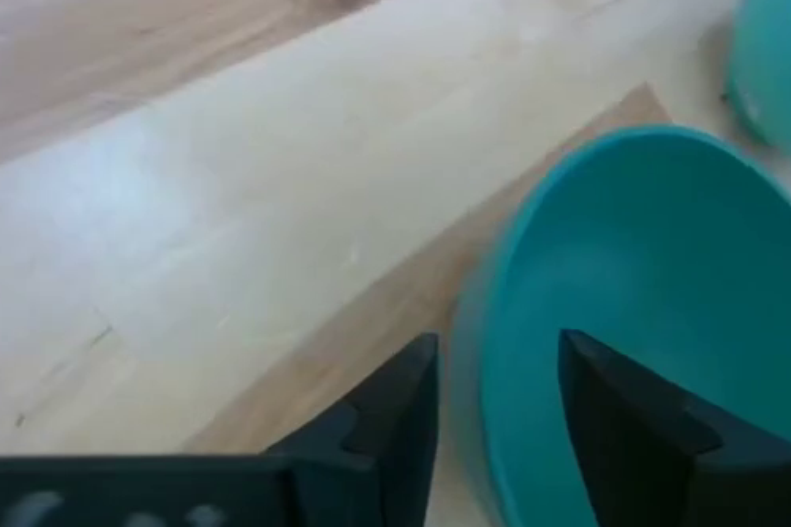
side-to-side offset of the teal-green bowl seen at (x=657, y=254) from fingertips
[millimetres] right by 70 mm
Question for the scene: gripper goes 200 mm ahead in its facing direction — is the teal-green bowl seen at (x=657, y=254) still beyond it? no
